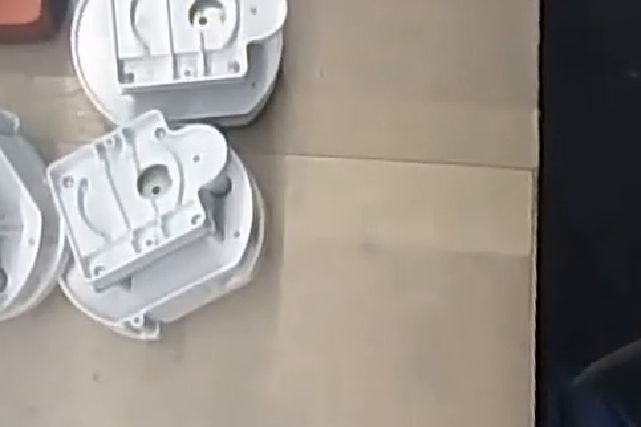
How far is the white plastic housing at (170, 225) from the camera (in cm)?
31.2
